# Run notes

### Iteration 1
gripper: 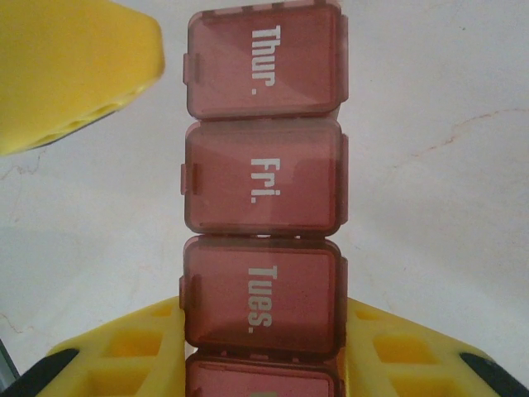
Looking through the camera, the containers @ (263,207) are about 0.076 meters away.
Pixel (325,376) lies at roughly 0.072 meters from the camera.
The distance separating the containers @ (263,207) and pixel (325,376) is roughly 0.040 meters.
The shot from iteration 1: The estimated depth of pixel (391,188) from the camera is 0.186 meters.
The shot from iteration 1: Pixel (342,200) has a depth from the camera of 0.073 meters.

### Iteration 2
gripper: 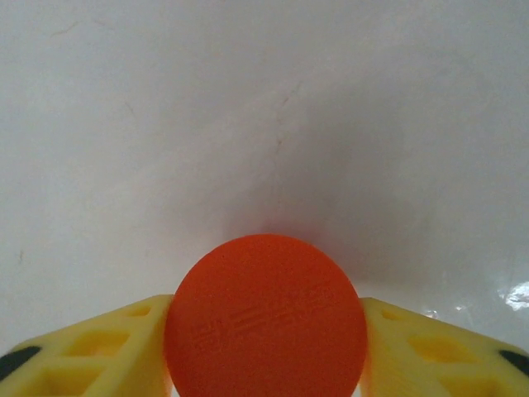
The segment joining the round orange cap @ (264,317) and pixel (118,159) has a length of 0.077 meters.
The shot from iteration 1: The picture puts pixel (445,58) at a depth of 0.186 meters.
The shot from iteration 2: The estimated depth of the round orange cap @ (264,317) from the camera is 0.079 meters.
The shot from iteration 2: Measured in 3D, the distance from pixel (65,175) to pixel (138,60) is 0.053 meters.
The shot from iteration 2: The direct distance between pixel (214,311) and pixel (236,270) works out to 0.011 meters.
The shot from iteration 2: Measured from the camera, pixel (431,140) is 0.090 meters away.
